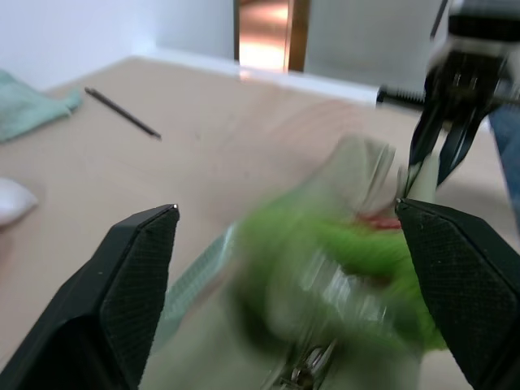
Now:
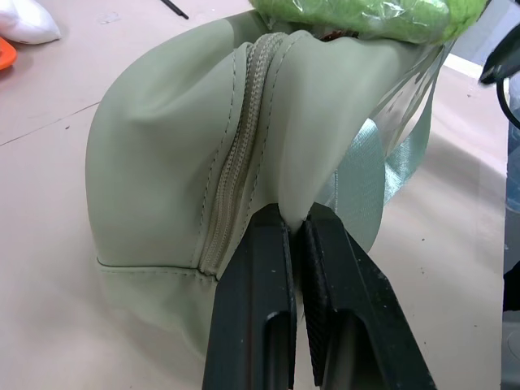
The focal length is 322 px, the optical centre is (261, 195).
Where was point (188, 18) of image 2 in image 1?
[159, 136]
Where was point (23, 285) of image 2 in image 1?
out of view
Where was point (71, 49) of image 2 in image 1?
[50, 214]
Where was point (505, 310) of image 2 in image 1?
out of view
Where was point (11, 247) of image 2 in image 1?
out of view
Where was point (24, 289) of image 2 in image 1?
out of view
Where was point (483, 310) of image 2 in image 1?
out of view
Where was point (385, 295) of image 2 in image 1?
on the gripper
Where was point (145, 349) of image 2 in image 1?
out of view
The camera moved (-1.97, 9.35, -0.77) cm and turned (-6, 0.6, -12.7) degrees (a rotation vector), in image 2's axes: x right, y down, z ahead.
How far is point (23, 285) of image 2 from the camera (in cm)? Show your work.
In image 1: out of view, so can't triangulate
Depth ~ 17.7 cm
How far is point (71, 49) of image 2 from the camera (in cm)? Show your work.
In image 1: (50, 214)
Lens distortion: small
Corrected for the turn = (50, 214) rotated by (6, -0.6, 12.7) degrees = (48, 133)
Shift in y = 133 - 49 = 84 px
Pixels from centre = 133 - 195 = -62 px
Depth = (focal length * move down - pixels from centre * move ahead) / shift = (322 * 9.35 - (-62) * (-0.77)) / 84 = (3010.7 - 47.74) / 84 = 2962.96 / 84 = 35.3 cm
